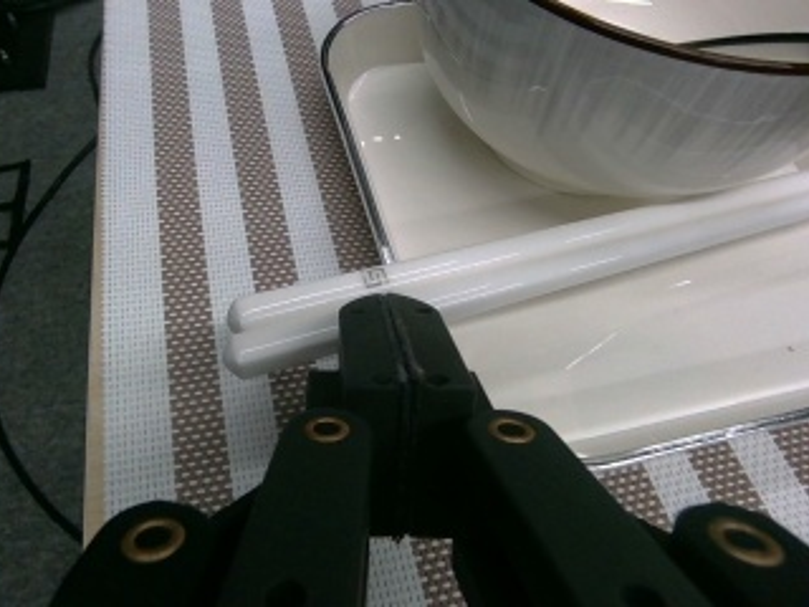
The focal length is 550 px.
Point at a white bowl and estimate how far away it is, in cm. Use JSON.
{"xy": [618, 112], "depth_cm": 10.4}
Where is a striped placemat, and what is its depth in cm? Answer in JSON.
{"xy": [233, 221], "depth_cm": 15.2}
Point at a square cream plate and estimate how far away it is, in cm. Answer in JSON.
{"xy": [706, 347], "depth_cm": 13.8}
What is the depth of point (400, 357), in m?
0.083
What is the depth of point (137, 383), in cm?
12.7
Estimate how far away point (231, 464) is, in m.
0.118
